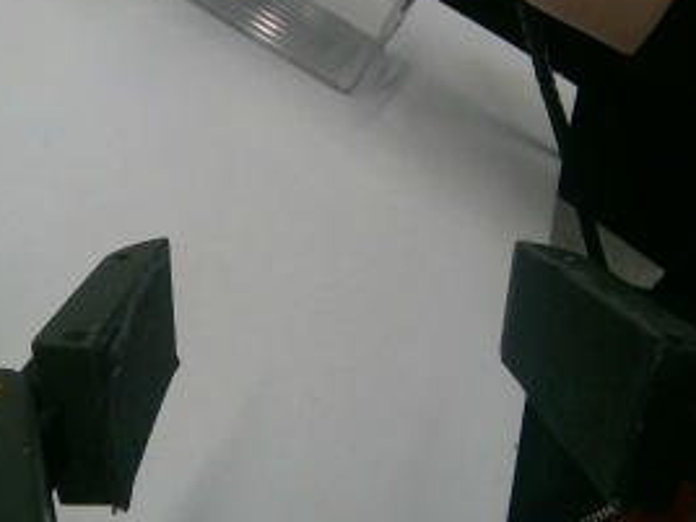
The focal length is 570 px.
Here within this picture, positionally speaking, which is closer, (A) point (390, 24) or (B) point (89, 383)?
(B) point (89, 383)

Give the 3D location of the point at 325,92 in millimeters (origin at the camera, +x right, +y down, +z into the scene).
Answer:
(-15, -107, 362)

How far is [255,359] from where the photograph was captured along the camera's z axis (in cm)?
22.1

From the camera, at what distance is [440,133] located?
39.2 centimetres

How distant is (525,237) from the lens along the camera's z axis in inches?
14.28

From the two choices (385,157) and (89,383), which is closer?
(89,383)

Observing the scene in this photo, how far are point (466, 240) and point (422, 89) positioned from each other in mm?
142

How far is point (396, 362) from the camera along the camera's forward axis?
0.253 metres

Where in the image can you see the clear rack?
[292,14]

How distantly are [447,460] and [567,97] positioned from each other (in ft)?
1.307

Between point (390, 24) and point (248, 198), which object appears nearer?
point (248, 198)

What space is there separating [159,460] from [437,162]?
0.258m

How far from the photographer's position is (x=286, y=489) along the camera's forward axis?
0.640 ft

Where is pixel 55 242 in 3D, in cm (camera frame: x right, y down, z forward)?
(-11.6, -0.7, 21.2)

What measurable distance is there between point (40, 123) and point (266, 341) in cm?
14.5

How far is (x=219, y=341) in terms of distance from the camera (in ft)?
0.716

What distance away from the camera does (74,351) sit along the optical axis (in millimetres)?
67

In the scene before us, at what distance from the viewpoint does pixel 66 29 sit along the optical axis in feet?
0.951
